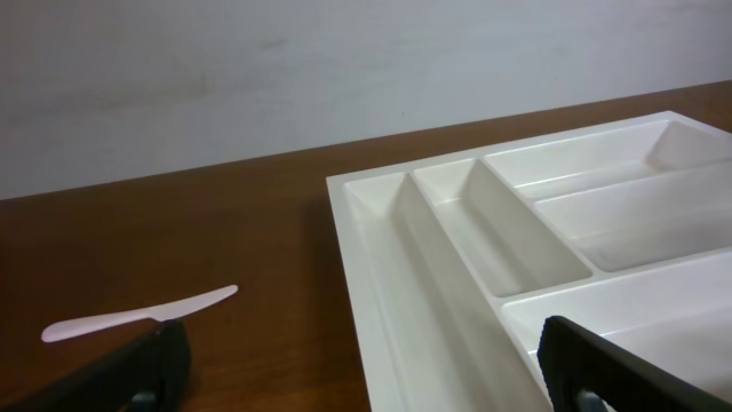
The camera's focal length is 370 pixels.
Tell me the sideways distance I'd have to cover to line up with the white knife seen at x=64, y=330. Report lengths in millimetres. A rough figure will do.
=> left: 278
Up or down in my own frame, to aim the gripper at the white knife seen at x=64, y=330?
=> down
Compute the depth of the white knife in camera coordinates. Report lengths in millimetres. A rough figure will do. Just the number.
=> 337
